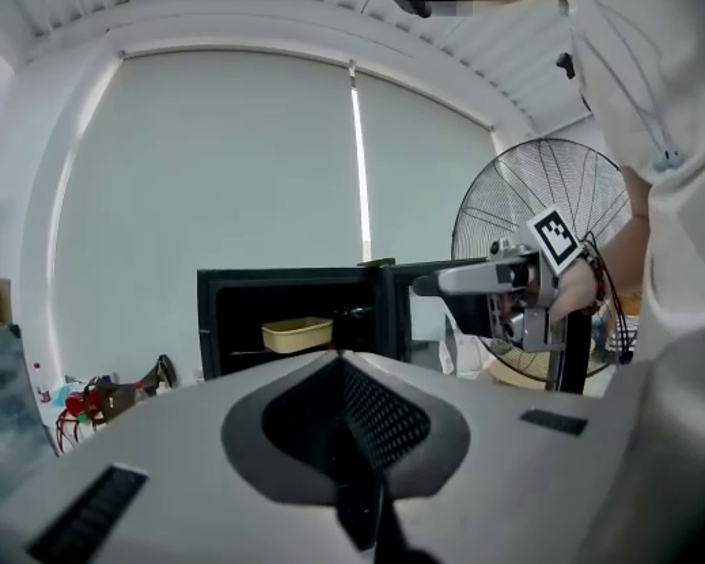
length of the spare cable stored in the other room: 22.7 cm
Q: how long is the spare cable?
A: 22.7 cm
Q: what is distance between the pale yellow container located at [296, 335] and the spot at [284, 93]
Answer in m.
A: 1.315
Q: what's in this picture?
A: a wide-angle view from a gripper shows an open black appliance with a pale yellow container inside, while a person on the right holds another gripper device near a big black fan.
Q: Where along the depth axis is the pale yellow container located at [296, 335], counting from the camera? Answer in m.
A: 0.407
Q: camera to the spot at [503, 113] longer than camera to the spot at [226, 108]?
A: yes
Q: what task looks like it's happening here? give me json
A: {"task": "using handheld grippers around an open black appliance, possibly to put in or take out the container"}
